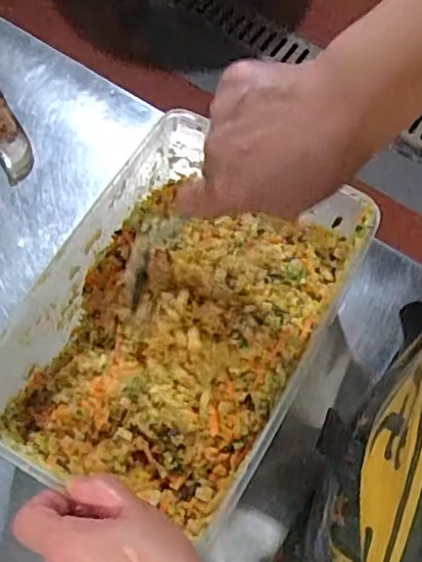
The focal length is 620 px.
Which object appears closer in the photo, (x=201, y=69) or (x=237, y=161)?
(x=237, y=161)

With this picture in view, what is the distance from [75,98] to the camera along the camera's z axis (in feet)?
2.17

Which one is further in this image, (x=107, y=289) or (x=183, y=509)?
(x=107, y=289)

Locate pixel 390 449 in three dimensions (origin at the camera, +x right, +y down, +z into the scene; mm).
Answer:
(74, 69, 253)

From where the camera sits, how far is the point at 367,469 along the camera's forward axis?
265mm

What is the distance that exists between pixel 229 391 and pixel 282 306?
77 millimetres

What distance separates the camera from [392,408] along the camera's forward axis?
0.912ft

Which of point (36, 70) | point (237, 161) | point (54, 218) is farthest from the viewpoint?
point (36, 70)

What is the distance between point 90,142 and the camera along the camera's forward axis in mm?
645

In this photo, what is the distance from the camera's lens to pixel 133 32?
5.836 ft

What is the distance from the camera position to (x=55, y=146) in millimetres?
634

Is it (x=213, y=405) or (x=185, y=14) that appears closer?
(x=213, y=405)

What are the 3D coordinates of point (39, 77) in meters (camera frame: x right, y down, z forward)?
(-0.182, -0.216, 0.667)

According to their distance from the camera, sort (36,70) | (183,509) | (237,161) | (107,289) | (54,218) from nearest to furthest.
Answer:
(237,161), (183,509), (107,289), (54,218), (36,70)

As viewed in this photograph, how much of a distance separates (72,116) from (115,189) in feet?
0.73

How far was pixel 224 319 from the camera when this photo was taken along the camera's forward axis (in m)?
0.42

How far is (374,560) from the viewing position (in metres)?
0.22

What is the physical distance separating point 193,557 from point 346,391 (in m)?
0.25

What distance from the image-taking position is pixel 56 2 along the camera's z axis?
1721 mm

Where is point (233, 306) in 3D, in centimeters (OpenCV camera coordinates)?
(1.6, 1.8, 43.3)

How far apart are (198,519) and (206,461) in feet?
0.13

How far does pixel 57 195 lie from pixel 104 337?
0.17 m

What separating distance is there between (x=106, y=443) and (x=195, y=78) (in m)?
1.47
